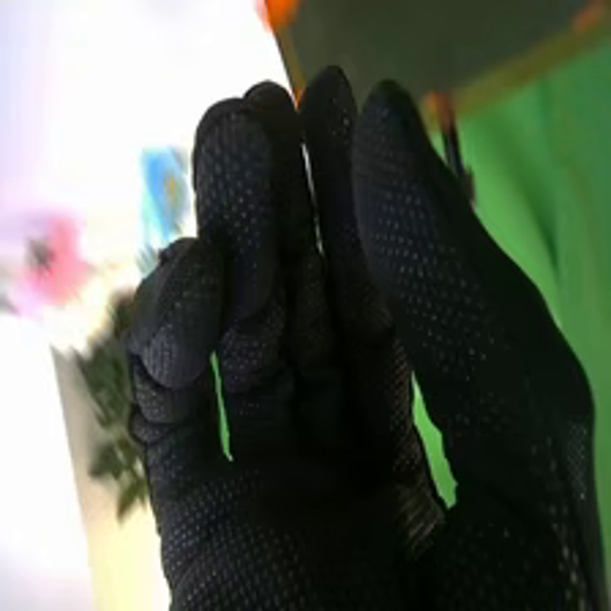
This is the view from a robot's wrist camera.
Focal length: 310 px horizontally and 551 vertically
How far is the spot at pixel (x=184, y=167) from where the picture was taken?
It's 20.7 cm away.
Relative to the spot at pixel (x=34, y=244), how far back does the spot at pixel (x=527, y=260) sit?
About 88.4 cm.
Could you work out the distance between the spot at pixel (x=184, y=167) and the spot at pixel (x=527, y=260)?
Best guess: 124.4 cm.
